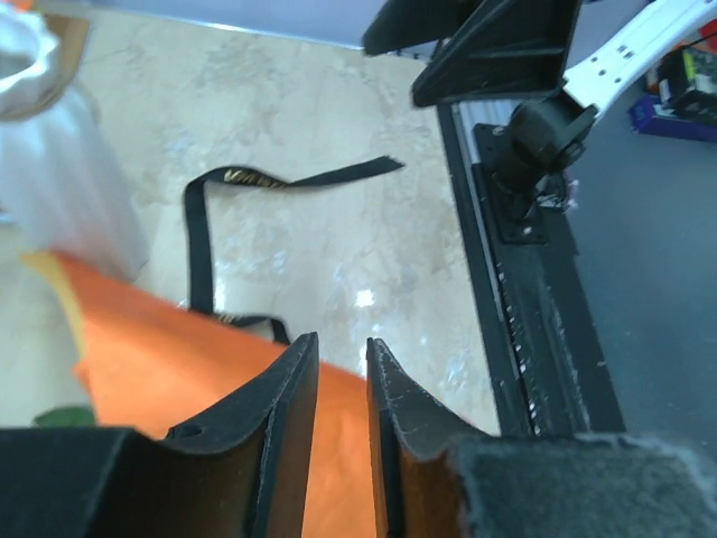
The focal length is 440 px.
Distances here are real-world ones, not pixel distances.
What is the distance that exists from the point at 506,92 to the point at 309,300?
0.29 metres

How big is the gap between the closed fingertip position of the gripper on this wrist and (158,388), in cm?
17.9

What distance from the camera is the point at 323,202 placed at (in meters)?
0.52

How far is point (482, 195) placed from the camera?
58.5 centimetres

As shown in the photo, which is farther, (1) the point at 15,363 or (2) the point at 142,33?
(2) the point at 142,33

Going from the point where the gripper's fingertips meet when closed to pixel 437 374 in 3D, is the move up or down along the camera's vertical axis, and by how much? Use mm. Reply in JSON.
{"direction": "down", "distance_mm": 84}

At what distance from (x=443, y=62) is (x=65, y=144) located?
23.0 centimetres

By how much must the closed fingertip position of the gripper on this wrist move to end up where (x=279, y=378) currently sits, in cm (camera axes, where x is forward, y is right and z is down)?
(-4.8, -1.2, 0.0)

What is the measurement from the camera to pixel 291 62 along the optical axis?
24.30 inches

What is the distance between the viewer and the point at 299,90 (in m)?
0.60

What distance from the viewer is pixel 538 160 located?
50.8 cm

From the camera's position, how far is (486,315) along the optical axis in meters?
0.51

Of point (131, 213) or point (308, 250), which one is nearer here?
point (131, 213)

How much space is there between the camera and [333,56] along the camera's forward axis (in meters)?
0.64

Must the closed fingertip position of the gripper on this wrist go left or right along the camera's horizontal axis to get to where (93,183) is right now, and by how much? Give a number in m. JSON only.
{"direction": "left", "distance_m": 0.182}

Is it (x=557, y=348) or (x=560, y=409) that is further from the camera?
(x=557, y=348)

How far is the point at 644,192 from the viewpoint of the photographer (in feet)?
2.18

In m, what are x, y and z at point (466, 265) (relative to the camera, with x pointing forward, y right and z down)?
(0.535, 0.123, -0.009)

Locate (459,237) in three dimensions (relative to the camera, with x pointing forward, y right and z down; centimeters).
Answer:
(55.1, 11.9, -4.5)

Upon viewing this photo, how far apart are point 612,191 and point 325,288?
46.8 cm

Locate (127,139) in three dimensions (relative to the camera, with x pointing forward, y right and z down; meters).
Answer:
(0.497, -0.274, -0.153)

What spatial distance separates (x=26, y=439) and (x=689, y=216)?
0.83 meters

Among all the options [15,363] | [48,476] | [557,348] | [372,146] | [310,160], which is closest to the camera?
[48,476]

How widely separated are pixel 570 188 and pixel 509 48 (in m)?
0.45

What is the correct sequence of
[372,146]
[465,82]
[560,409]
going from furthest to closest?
[372,146] → [560,409] → [465,82]

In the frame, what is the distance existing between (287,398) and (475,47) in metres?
0.20

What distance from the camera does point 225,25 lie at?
0.64 m
